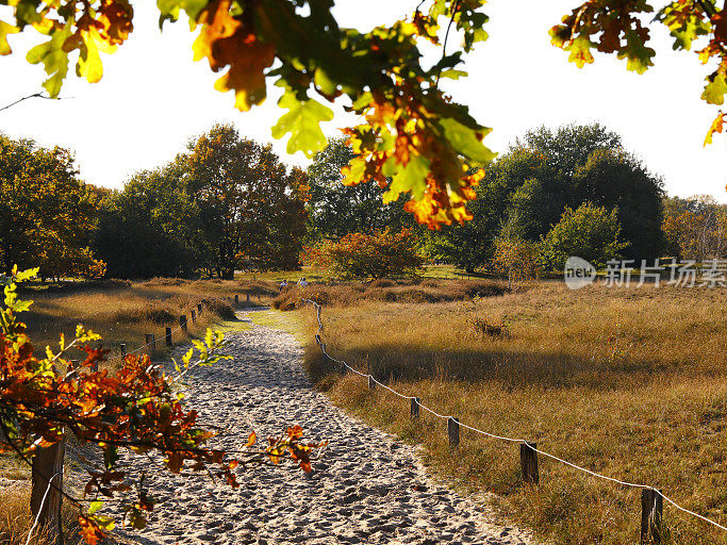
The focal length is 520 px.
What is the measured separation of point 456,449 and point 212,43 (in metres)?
6.89

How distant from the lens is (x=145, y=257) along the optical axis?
129 feet

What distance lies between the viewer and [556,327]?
637 inches

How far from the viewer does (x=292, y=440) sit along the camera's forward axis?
278 cm

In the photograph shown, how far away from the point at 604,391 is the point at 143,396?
890 cm

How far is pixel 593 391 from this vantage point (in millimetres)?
9369

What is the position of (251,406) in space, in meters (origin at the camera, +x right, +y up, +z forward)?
(-2.18, -2.61, 10.17)

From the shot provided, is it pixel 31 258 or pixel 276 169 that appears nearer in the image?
pixel 31 258

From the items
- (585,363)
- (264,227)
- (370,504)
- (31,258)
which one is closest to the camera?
(370,504)

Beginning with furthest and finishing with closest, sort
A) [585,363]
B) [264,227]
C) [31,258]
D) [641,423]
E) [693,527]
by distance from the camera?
1. [264,227]
2. [31,258]
3. [585,363]
4. [641,423]
5. [693,527]

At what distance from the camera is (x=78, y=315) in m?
18.6

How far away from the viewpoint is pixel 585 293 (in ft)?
81.2

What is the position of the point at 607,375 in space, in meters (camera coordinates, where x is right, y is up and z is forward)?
(5.03, -2.12, 10.55)

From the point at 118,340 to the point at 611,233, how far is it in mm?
37081

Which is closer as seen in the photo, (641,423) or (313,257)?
(641,423)

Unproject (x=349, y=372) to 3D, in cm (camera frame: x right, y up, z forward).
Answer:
(-30, -220, 1145)

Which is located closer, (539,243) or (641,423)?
(641,423)

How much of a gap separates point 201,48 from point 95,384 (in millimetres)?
2125

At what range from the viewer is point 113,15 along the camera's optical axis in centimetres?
177

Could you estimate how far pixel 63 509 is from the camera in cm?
481

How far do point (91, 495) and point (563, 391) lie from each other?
7.57 meters

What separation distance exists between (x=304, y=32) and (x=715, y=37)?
7.44 feet

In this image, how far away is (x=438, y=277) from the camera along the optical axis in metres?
49.2
